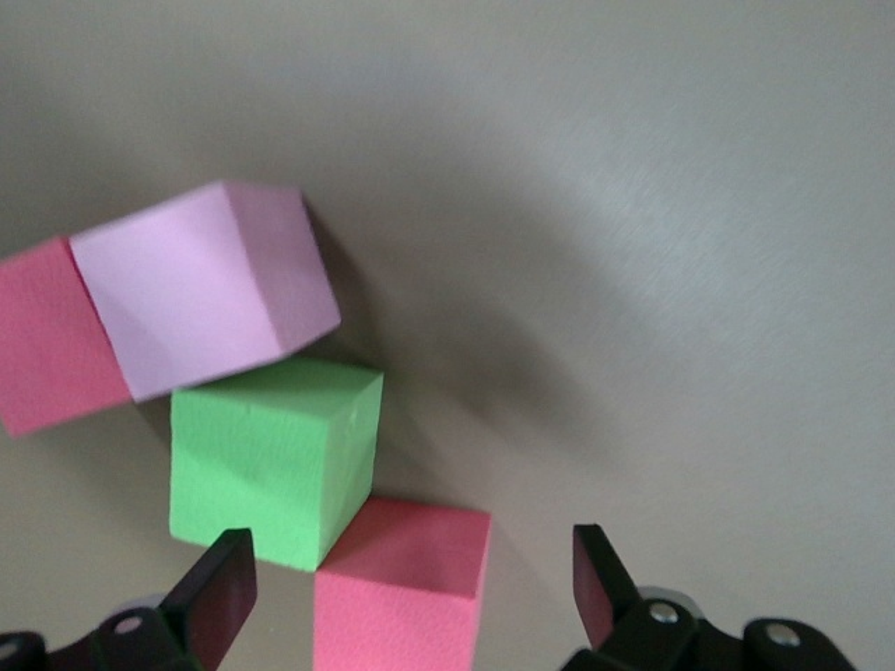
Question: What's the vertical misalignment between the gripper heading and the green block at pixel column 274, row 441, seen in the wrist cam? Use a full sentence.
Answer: From the hand camera's perspective, the green block at pixel column 274, row 441 is offset from the gripper centerline by 2.1 cm up.

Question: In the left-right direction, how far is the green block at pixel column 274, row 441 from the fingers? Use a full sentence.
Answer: The sideways correction needed to align the end effector with the green block at pixel column 274, row 441 is 5.0 cm left.

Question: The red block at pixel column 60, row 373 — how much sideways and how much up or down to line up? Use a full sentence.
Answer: Relative to where the gripper currently aims, the red block at pixel column 60, row 373 lies 13.2 cm left and 4.2 cm up.

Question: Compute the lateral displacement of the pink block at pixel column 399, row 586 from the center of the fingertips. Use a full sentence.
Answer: The side-to-side move that centers the gripper on the pink block at pixel column 399, row 586 is 0.7 cm left.

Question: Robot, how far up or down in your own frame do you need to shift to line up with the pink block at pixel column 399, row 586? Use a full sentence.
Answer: In gripper coordinates, the vertical delta from the gripper's pointing axis to the pink block at pixel column 399, row 586 is 3.2 cm down.

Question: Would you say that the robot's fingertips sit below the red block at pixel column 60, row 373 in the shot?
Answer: Yes.

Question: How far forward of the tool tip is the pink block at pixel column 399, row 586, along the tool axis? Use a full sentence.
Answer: Along the tool axis, the pink block at pixel column 399, row 586 sits beyond the tool tip by 2.5 cm.

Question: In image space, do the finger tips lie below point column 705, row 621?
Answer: No.

